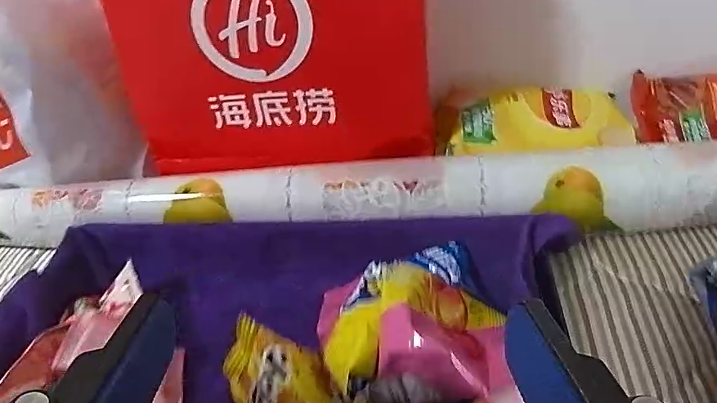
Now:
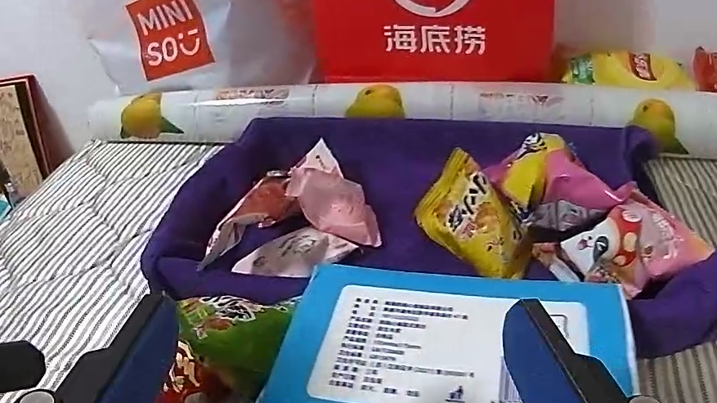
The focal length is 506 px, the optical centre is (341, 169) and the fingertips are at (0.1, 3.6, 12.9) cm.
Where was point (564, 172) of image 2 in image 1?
[402, 344]
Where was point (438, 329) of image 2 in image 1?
out of view
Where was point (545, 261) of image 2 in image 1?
out of view
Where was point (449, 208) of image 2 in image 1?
[250, 382]
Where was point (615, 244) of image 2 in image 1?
out of view
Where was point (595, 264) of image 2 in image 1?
out of view
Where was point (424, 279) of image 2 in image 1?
out of view
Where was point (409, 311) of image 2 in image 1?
out of view
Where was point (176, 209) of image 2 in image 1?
out of view
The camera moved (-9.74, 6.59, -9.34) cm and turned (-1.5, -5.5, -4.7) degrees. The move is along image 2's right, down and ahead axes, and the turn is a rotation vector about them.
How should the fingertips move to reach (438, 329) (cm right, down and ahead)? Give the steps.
Same point in image 1: out of view, so can't triangulate
Estimated depth ≈ 20.8 cm
Right of the camera ≈ 4.2 cm
Down from the camera ≈ 6.9 cm
Offset = (right, down, depth) − fingertips = (4.2, 6.9, 20.8) − (0.1, 3.6, 12.9) = (4.1, 3.3, 7.9) cm
Between the fingers? no
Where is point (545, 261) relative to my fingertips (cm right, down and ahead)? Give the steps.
Same point in image 1: out of view, so can't triangulate
Estimated depth ≈ 29.1 cm
Right of the camera ≈ 12.6 cm
Down from the camera ≈ 5.7 cm
Offset = (right, down, depth) − fingertips = (12.6, 5.7, 29.1) − (0.1, 3.6, 12.9) = (12.5, 2.1, 16.2) cm
Between the fingers? no
